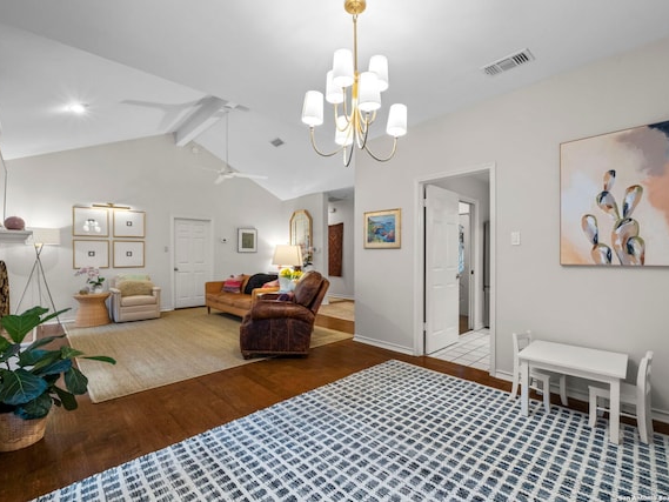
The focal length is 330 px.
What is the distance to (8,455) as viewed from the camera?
6.39 feet

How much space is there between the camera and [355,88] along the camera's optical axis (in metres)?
2.08

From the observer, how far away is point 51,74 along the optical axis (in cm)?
318

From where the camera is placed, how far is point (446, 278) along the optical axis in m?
4.09

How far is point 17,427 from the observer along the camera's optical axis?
197cm

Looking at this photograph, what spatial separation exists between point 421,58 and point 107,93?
3752 mm

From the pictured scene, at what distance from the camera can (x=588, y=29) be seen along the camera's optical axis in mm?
2139

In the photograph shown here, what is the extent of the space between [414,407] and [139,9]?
331cm

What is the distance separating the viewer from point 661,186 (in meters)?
2.18

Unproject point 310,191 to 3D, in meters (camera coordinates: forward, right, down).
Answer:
(7.94, -0.56, -1.46)

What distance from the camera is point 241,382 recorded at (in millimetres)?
3006

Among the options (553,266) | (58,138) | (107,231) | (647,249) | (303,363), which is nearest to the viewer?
(647,249)

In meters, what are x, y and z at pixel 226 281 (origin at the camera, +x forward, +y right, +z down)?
(6.30, -2.06, 0.59)

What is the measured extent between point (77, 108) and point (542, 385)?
19.3 ft

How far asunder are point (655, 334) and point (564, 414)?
848 millimetres

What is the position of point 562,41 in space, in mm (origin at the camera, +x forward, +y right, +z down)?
(2267, 1626, -1488)

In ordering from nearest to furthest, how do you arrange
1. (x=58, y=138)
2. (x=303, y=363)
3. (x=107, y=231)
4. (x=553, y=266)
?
(x=553, y=266), (x=303, y=363), (x=58, y=138), (x=107, y=231)

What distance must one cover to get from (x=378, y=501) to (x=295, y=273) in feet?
13.4

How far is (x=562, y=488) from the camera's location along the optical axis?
159 centimetres

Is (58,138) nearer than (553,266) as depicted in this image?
No

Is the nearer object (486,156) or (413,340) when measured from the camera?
(486,156)

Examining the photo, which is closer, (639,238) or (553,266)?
(639,238)

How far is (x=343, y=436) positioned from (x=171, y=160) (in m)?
6.66
